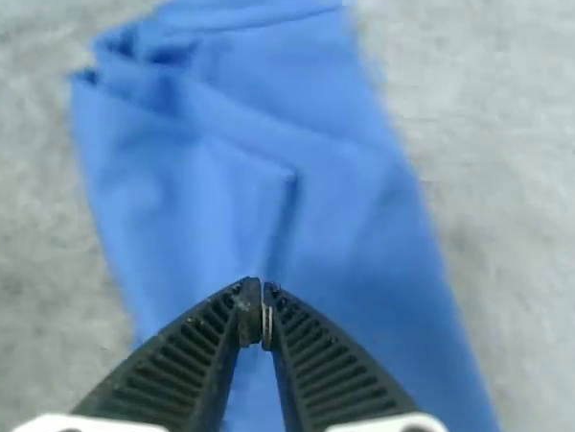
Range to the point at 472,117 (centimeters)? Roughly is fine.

19

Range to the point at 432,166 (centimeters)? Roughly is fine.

19

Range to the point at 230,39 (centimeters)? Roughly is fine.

17

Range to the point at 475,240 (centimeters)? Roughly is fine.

20

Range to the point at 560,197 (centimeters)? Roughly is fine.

20

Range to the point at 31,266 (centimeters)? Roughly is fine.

17

